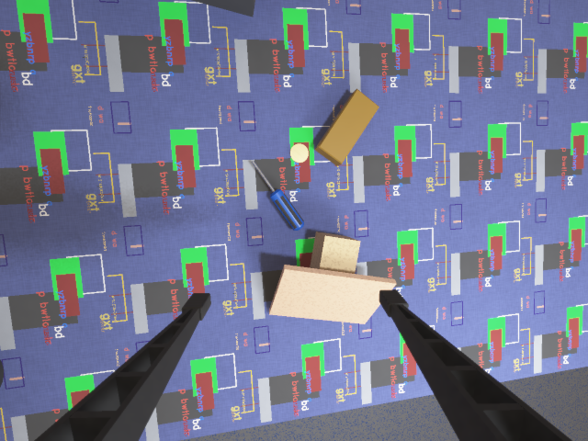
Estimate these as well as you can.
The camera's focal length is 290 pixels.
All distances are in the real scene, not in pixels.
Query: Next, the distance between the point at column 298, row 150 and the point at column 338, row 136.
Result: 5.6 cm.
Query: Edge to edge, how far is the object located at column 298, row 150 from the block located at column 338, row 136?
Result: 0.9 cm.
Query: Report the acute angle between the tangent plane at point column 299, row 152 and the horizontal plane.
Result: 0°.
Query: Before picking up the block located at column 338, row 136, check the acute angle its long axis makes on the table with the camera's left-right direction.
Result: 56°.
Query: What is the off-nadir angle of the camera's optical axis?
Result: 10°.
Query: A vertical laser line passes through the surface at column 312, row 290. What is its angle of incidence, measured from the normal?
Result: 38°.
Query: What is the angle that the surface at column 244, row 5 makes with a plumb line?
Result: 0°.
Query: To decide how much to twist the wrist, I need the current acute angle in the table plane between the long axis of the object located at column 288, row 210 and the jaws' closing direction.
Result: 56°.
